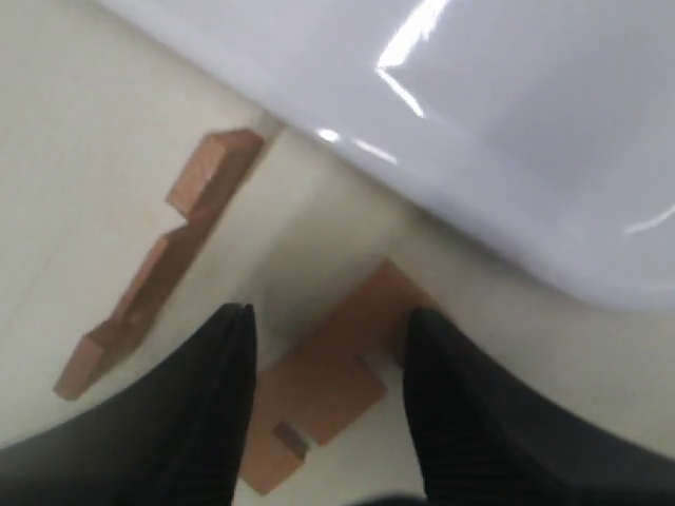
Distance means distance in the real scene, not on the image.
Give me the direct distance from pixel (228, 370) to pixel (261, 88). 6.1 cm
Give me the depth of pixel (284, 308). 13.4 cm
depth of pixel (228, 370) 9.3 cm
How much distance separates the camera from pixel (384, 371)? 13.4 cm
dist pixel (616, 120) to pixel (284, 308)? 8.8 cm
